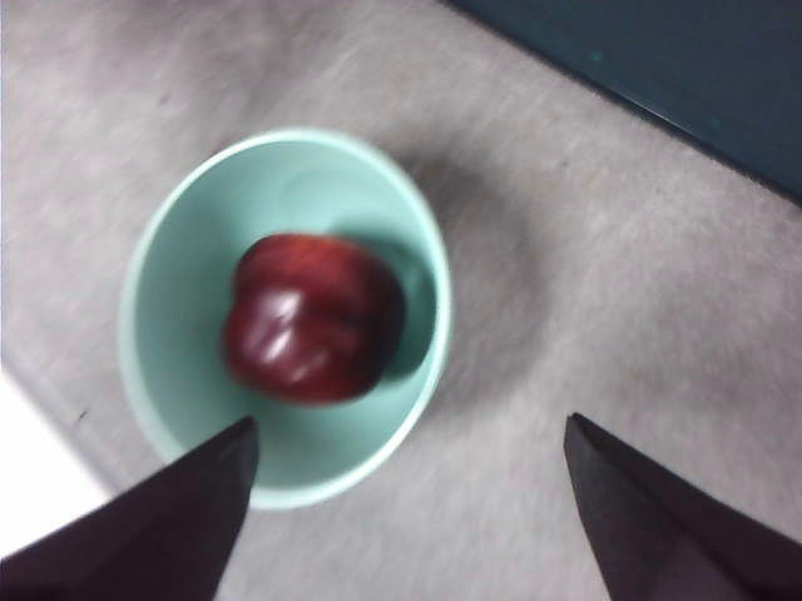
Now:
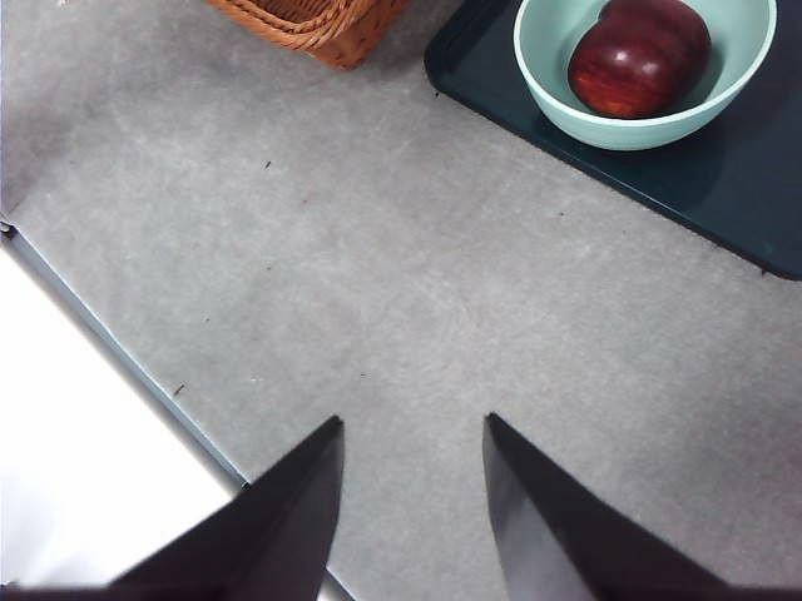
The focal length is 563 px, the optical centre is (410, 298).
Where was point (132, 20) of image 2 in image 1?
out of view
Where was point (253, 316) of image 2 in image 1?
hidden
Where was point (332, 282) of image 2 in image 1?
hidden
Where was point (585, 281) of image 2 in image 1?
[599, 268]
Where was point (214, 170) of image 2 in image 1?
[96, 114]
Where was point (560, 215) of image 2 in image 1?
[563, 166]
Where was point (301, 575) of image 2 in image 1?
on the gripper
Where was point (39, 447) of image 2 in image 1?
out of view
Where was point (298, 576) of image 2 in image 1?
on the gripper
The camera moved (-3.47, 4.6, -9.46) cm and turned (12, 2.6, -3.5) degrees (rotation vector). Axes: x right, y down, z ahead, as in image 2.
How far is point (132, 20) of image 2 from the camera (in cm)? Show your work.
Match in image 1: out of view, so can't triangulate
Depth by eye ≈ 46.9 cm
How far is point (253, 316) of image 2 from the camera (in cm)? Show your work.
Match in image 1: hidden, so can't triangulate
Depth by eye ≈ 34.8 cm
